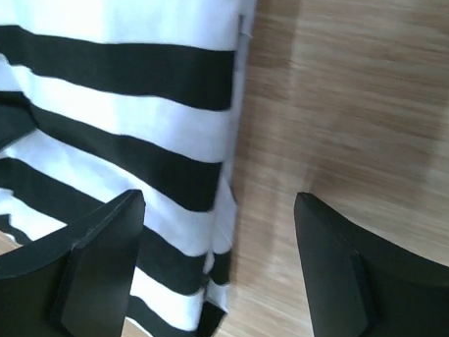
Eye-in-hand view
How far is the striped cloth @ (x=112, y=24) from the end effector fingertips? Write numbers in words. Eight centimetres.
